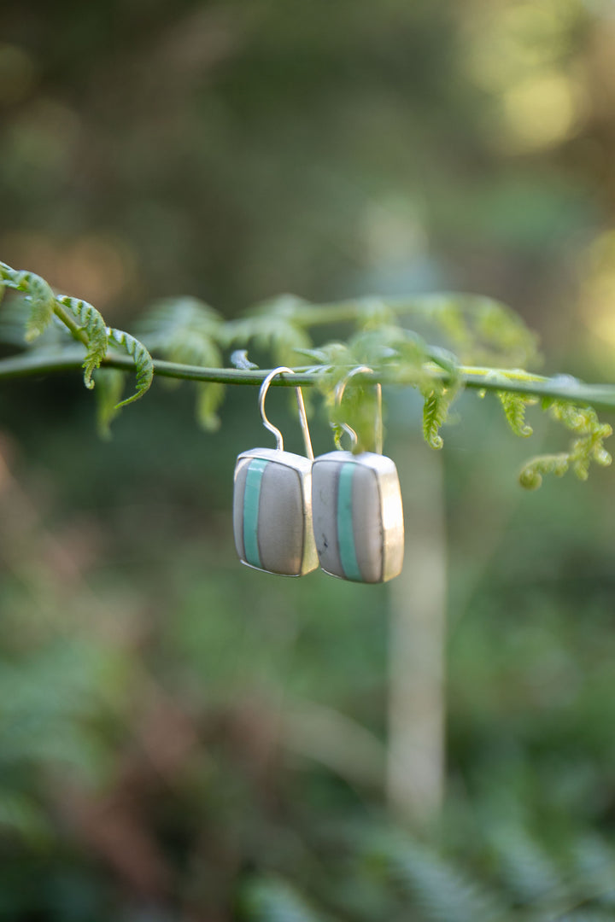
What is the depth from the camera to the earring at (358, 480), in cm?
22.0
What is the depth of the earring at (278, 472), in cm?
22.9
